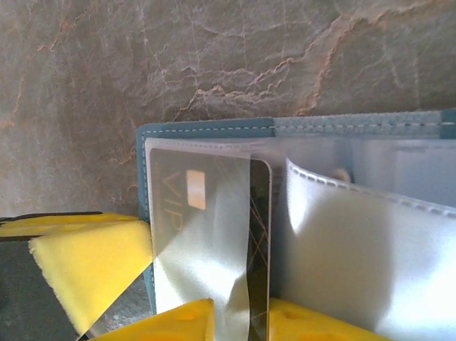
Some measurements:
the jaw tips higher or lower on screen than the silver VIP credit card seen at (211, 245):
lower
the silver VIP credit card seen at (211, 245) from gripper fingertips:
2 cm
